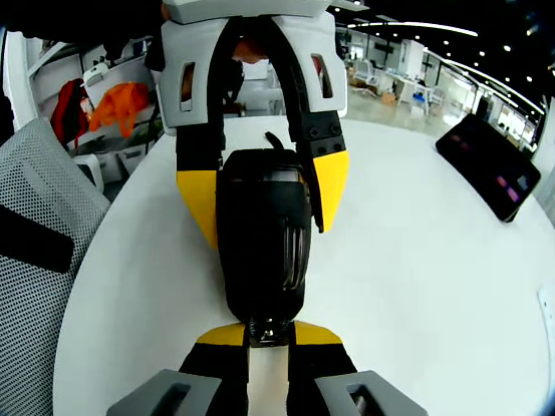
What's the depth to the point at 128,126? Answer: Approx. 76.3 cm
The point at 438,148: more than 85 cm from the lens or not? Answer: No
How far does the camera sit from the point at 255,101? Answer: Approx. 95.0 cm
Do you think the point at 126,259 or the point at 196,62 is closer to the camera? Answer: The point at 196,62
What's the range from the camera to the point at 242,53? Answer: Approx. 10.3 cm
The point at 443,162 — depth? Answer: Approx. 31.6 cm
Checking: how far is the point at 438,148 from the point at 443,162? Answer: Approx. 4.8 cm
